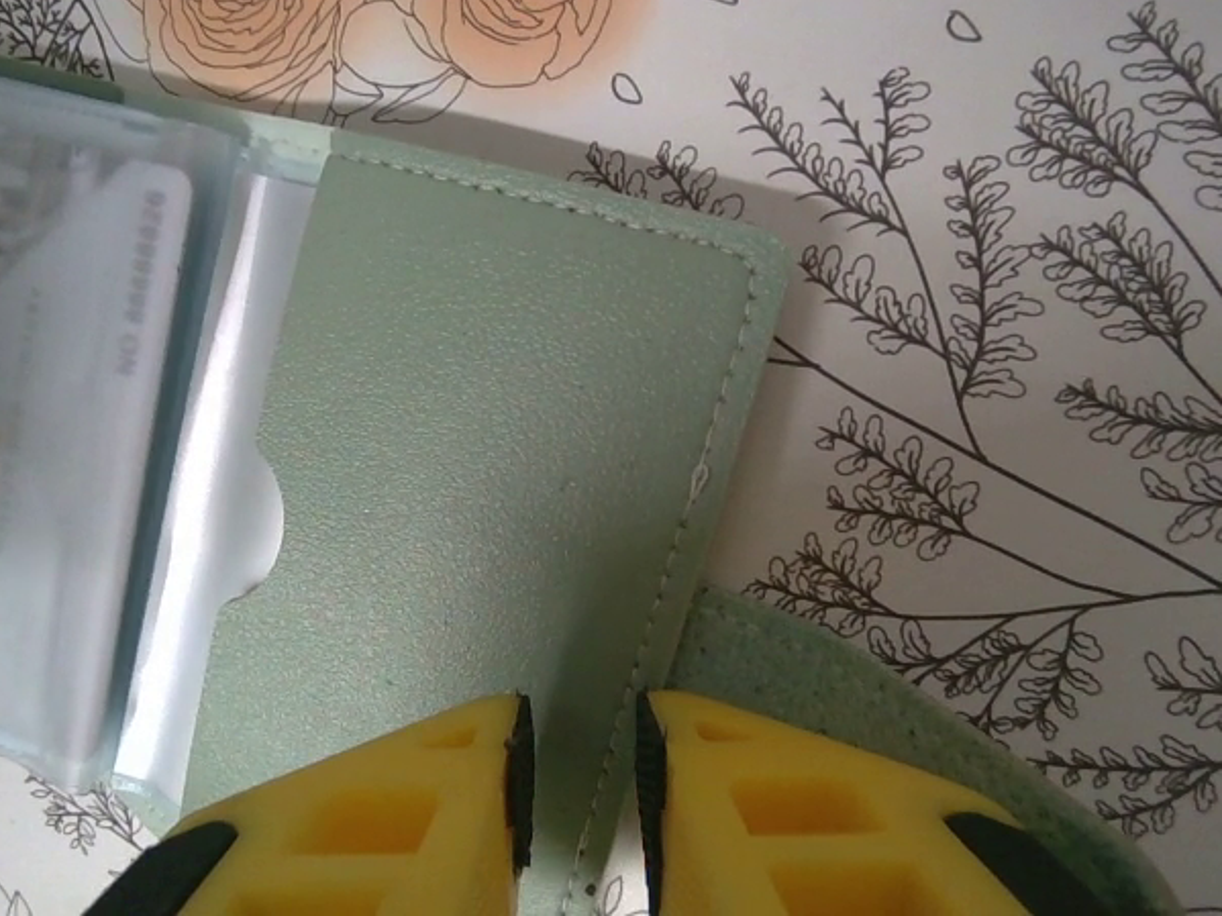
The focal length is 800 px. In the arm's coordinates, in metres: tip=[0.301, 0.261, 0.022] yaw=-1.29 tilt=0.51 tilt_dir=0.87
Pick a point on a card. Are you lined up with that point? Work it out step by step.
Card: at (19, 406)
Spot straight below the gripper: (593, 717)
Gap right in the picture ≈ -0.082 m
Gap up in the picture ≈ 0.039 m
Picture right, in the arm's axes = (cos(yaw), sin(yaw)) = (cos(-1.29), sin(-1.29)) = (0.277, -0.961)
Picture up, in the arm's axes = (-sin(yaw), cos(yaw)) = (0.961, 0.277)
Move = gap right · picture right + gap up · picture up = -0.082 · (0.277, -0.961) + 0.039 · (0.961, 0.277) = (0.015, 0.090) m
Goal = tip + move = (0.301, 0.261) + (0.015, 0.090) = (0.316, 0.351) m
Length of the move = √(0.015² + 0.090²) = 0.091 m
Lined up (within 0.02 m)? 0.091 ≥ 0.02, so no
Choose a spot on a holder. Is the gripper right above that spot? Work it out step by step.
Holder: at (508, 427)
Spot straight below the gripper: (593, 717)
Gap right in the picture ≈ -0.010 m
Gap up in the picture ≈ 0.035 m
Picture right, in the arm's axes = (cos(yaw), sin(yaw)) = (cos(-1.29), sin(-1.29)) = (0.277, -0.961)
Picture up, in the arm's axes = (-sin(yaw), cos(yaw)) = (0.961, 0.277)
Move = gap right · picture right + gap up · picture up = -0.010 · (0.277, -0.961) + 0.035 · (0.961, 0.277) = (0.031, 0.019) m
Goal = tip + move = (0.301, 0.261) + (0.031, 0.019) = (0.332, 0.280) m
Length of the move = √(0.031² + 0.019²) = 0.036 m
Lined up (within 0.02 m)? 0.036 ≥ 0.02, so no
